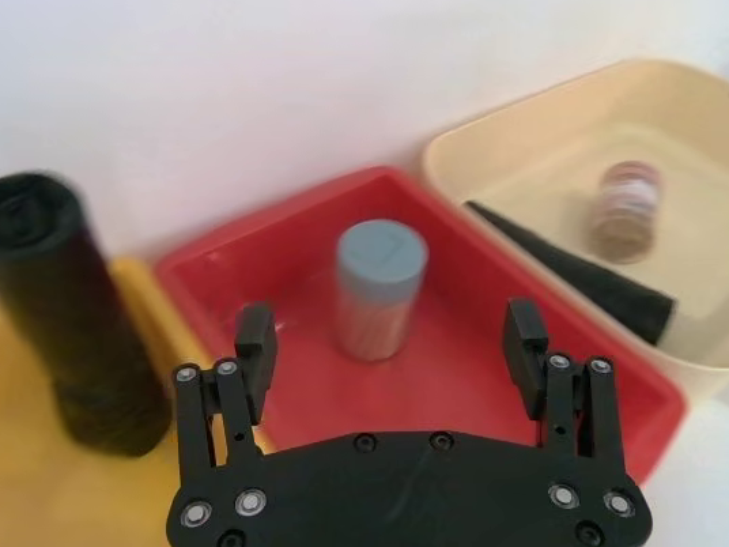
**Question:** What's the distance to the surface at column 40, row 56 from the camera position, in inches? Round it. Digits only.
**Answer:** 9

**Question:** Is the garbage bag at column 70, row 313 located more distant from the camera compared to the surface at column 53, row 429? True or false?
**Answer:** false

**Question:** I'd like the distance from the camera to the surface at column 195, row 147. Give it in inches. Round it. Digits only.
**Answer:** 11

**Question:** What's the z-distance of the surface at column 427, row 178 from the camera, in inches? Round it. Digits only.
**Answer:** 15

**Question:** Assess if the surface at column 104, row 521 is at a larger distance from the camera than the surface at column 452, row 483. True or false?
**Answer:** true

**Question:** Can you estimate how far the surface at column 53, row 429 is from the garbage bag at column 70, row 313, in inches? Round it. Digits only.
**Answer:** 5

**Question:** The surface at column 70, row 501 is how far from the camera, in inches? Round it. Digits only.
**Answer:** 11

